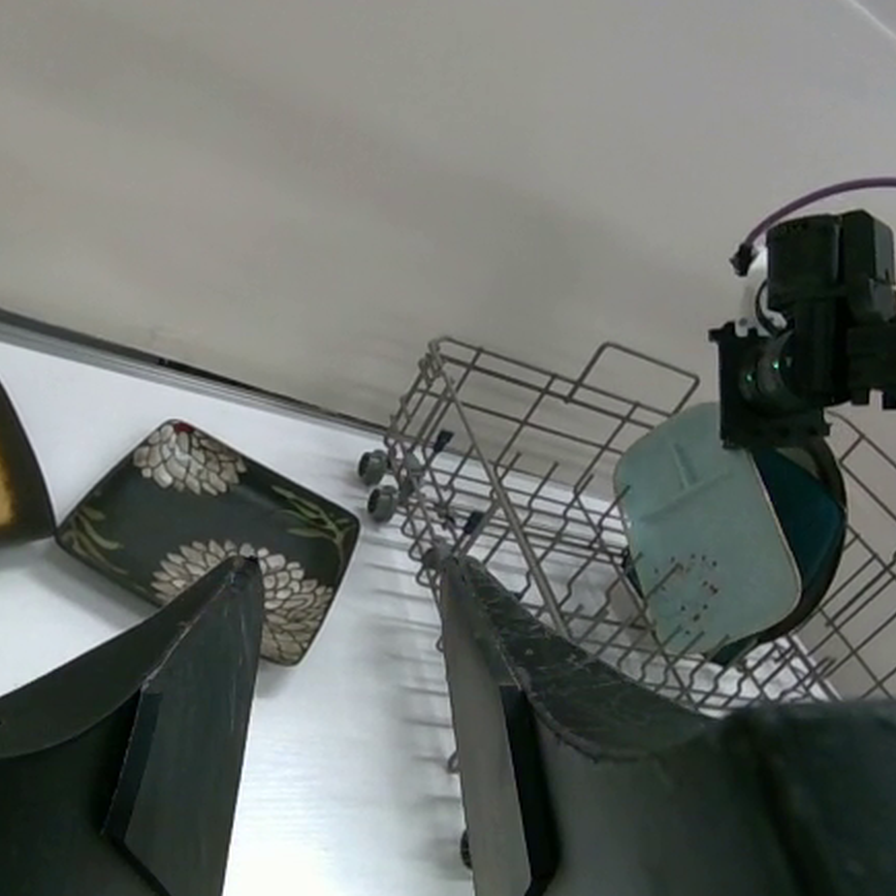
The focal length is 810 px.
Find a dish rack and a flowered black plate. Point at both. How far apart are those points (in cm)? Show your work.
Dish rack: pixel (471, 490), depth ≈ 85.2 cm
Flowered black plate: pixel (182, 504), depth ≈ 63.0 cm
Difference in the image plane ≈ 25.1 cm
Depth difference = 85.2 - 63.0 = 22.2 cm
Distance = sqrt(difference in the image plane^2 + depth difference^2) = sqrt(25.1^2 + 22.2^2) = 33.5 cm
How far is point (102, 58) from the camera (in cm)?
61.5
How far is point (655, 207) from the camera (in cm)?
80.3
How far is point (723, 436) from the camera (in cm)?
61.6
